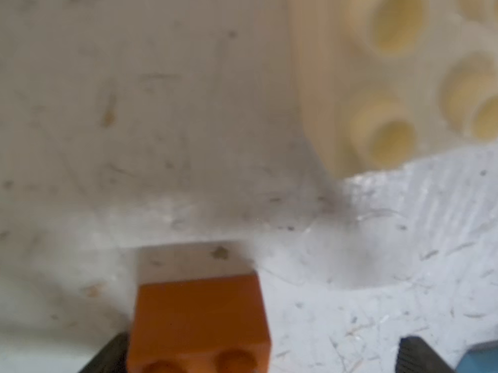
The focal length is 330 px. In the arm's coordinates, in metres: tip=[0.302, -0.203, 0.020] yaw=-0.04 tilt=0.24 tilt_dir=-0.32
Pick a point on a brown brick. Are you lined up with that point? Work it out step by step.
Brown brick: pixel (201, 358)
Where the gripper would land: (268, 353)
Offset right in the picture ≈ -0.018 m
Offset up in the picture ≈ 0.018 m
Picture right, in the arm's axes = (cos(yaw), sin(yaw)) = (cos(-0.04), sin(-0.04)) = (0.999, -0.040)
Picture up, in the arm's axes = (-sin(yaw), cos(yaw)) = (0.040, 0.999)
Move = offset right * picture right + offset up * picture up = -0.018 * (0.999, -0.040) + 0.018 * (0.040, 0.999) = (-0.017, 0.019) m
New position = tip + move = (0.302, -0.203) + (-0.017, 0.019) = (0.285, -0.184) m
Distance to move = sqrt((-0.017)^2 + 0.019^2) = 0.025 m
Lined up (within 0.02 m)? 0.025 >= 0.02, so no
